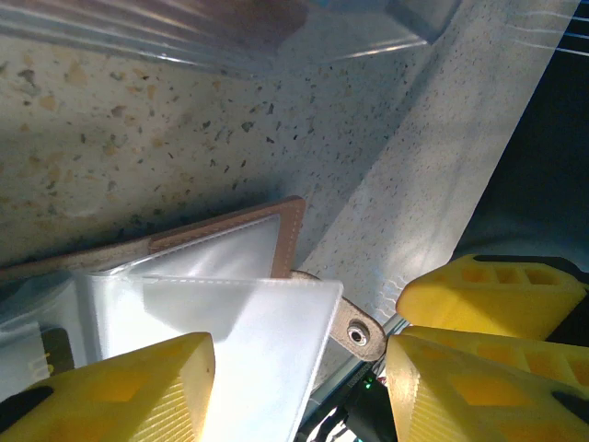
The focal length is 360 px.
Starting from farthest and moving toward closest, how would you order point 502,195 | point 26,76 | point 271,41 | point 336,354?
point 502,195 → point 336,354 → point 271,41 → point 26,76

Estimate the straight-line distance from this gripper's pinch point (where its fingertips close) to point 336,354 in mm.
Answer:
230

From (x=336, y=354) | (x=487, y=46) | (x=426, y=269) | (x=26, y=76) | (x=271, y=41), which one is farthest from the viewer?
(x=426, y=269)

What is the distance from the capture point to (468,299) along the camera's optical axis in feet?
0.447

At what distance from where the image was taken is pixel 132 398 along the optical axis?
6.1 centimetres

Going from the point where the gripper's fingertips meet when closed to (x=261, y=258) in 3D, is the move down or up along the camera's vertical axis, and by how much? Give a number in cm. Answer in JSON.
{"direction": "up", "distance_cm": 2.1}

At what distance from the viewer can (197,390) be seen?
0.081 metres

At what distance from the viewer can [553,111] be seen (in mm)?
488

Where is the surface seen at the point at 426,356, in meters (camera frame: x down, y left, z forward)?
(0.029, -0.028, 0.075)

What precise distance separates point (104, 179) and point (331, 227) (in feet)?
0.391

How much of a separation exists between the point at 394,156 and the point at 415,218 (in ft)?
0.366

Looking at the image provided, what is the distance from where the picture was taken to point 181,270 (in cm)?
10.0

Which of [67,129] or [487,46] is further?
[487,46]

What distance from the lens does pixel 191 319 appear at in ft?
0.360

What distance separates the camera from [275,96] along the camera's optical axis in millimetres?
108

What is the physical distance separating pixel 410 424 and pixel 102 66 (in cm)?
9.5

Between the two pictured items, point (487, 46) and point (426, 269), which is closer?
point (487, 46)

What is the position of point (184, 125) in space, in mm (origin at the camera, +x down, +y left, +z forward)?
(-24, 27, 89)

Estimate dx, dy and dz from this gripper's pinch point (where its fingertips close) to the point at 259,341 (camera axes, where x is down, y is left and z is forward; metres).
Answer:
(0.012, 0.015, 0.045)

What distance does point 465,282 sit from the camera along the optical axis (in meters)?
0.139

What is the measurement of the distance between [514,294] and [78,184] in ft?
0.470

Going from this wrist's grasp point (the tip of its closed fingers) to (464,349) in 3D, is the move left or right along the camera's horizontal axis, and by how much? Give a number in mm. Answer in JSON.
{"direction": "right", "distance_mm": 51}

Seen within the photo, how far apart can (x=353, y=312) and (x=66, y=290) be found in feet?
0.332

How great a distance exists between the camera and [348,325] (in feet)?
0.481

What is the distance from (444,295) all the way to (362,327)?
34 millimetres

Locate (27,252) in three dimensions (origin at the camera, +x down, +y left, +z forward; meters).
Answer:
(0.007, 0.056, 0.074)

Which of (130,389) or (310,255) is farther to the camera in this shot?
(310,255)
